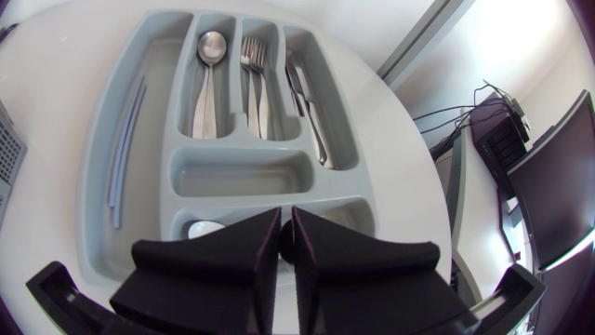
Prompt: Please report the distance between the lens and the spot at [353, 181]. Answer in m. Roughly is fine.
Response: Looks like 0.21 metres.

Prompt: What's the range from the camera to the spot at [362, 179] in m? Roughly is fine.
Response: Somewhere near 0.21 metres.

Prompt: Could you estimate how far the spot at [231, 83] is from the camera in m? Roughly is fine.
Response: The spot at [231, 83] sits about 0.21 metres away.

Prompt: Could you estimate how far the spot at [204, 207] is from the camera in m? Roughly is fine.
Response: Close to 0.15 metres.

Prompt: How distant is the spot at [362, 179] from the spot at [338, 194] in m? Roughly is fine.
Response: It comes to 0.04 metres.

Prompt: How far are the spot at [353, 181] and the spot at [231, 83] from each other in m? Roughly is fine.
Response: I get 0.17 metres.

